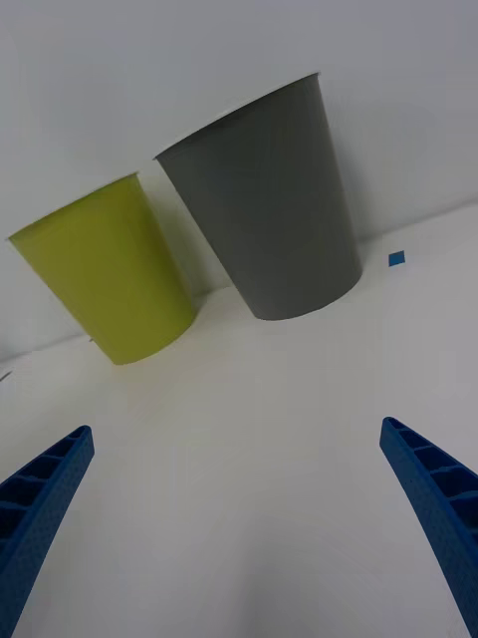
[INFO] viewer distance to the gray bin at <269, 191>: 39.8 cm
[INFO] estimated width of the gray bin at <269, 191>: 16.4 cm
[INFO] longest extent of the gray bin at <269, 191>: 23.0 cm
